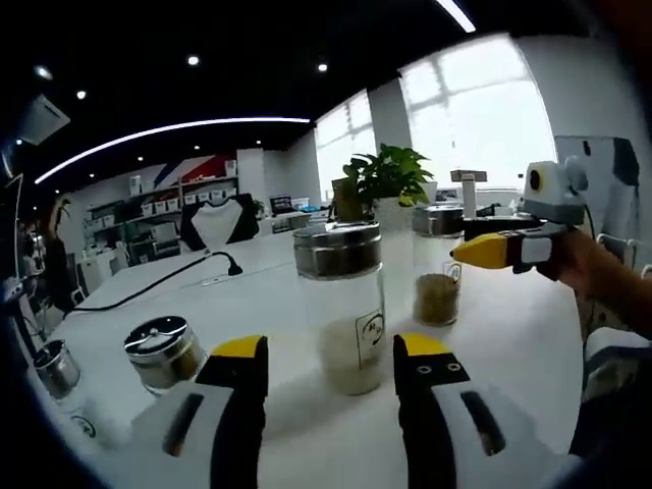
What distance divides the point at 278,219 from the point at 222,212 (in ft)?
6.003

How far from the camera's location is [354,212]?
1036 mm

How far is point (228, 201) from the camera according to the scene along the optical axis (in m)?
1.094

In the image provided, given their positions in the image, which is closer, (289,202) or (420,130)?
(420,130)

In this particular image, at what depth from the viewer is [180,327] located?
0.274 ft

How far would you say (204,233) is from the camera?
3.346 ft

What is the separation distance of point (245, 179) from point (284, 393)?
5115 mm

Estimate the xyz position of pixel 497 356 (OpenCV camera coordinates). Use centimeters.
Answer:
(14.6, 10.0, 12.8)

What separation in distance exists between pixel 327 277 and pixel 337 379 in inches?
3.15

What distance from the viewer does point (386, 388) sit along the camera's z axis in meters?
0.133

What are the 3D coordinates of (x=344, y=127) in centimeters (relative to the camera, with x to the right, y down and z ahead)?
(20.1, -197.3, 329.6)

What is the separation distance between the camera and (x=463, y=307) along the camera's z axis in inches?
8.82

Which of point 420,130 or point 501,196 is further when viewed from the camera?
point 420,130

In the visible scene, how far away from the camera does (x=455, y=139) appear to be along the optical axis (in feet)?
6.089

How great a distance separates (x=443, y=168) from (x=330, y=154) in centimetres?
226.6

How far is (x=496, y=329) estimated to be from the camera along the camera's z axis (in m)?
0.163

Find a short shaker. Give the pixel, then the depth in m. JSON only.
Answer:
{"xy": [163, 351], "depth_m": 0.065}

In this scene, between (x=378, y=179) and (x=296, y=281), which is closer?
(x=296, y=281)

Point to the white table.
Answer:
(509, 337)
